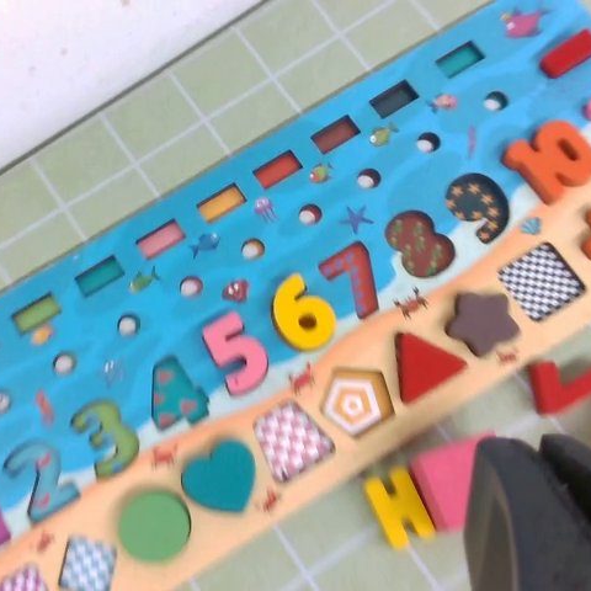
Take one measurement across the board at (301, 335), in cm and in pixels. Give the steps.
Physical size ≈ 18.2 cm
Endpoints: (205, 172), (374, 459)
Apparent size = sqrt((374 - 205)^2 + (459 - 172)^2) = 333 px
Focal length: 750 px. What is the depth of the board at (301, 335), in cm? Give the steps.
Depth = focal length * physical size / apparent size = 750 * 18.2 / 333 = 41.0 cm
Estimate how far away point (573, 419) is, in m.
0.373
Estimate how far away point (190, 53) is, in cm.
46.3
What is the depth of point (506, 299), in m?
0.389
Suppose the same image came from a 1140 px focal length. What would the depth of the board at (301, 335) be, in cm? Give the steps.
Depth = focal length * physical size / apparent size = 1140 * 18.2 / 333 = 62.3 cm
